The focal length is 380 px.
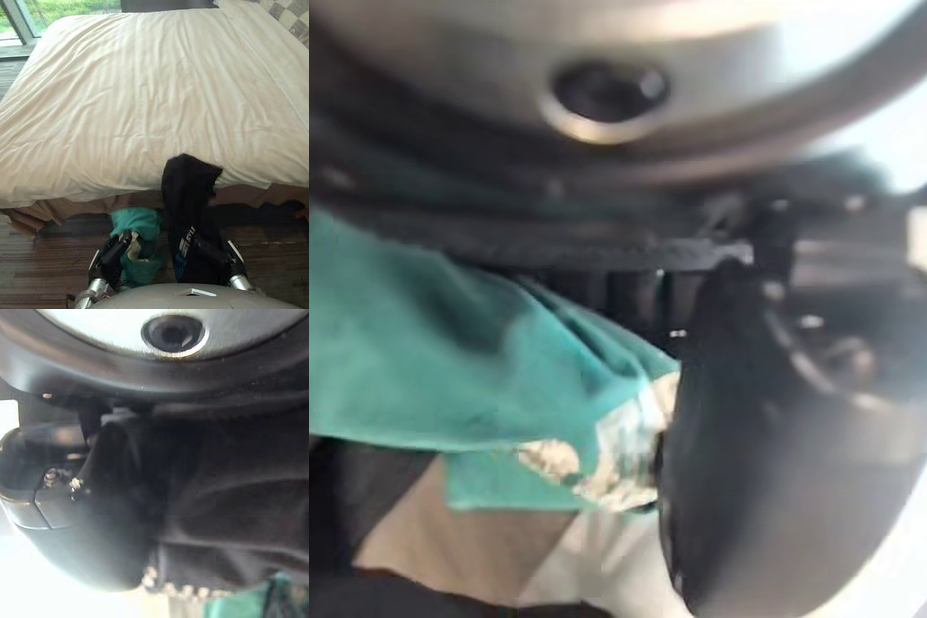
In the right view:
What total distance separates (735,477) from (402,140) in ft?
0.196

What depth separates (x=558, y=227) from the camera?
0.169 ft

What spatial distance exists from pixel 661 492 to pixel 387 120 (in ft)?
0.245

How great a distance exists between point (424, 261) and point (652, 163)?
7.0 cm

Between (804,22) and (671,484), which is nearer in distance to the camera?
(804,22)

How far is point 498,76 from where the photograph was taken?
41 mm

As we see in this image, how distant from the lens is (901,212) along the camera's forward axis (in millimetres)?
47

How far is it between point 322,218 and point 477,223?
6.2 cm

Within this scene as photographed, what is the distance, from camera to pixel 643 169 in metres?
0.046

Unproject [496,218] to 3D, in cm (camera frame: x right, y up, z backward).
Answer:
(-1.6, 1.2, -5.2)

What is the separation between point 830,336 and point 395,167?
56mm

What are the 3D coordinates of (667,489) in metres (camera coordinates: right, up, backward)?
(0.009, -0.033, -0.069)

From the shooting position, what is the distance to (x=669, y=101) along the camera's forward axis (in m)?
0.042

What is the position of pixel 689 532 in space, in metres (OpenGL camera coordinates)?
(0.012, -0.037, -0.062)

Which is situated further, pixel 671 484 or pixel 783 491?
pixel 671 484

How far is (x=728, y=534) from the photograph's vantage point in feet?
0.178

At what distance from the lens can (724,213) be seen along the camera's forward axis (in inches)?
1.92

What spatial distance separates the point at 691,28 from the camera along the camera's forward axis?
0.037m

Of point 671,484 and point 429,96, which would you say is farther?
point 671,484

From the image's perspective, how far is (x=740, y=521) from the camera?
52 millimetres

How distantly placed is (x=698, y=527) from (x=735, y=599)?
0.011m
